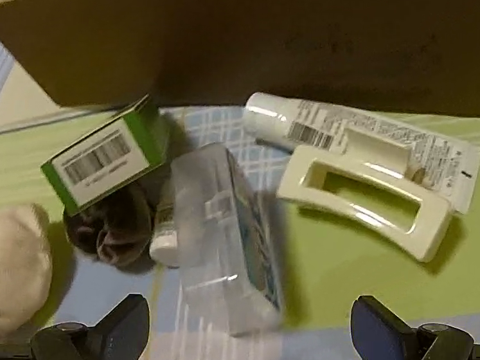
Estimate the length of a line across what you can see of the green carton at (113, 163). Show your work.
Physical size ≈ 3.1 cm
Edge pixels: (93, 129), (126, 185)
Apparent size = √((126 - 93)² + (185 - 129)²) = 65 px
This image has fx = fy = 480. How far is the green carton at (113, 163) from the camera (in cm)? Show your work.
Depth = focal length × physical size / apparent size = 480 × 3.1 / 65 = 22.9 cm
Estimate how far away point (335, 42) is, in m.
0.245
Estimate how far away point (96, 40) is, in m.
0.291
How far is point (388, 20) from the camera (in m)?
0.222
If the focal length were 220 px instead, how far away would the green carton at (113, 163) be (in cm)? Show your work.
Depth = focal length × physical size / apparent size = 220 × 3.1 / 65 = 10.5 cm
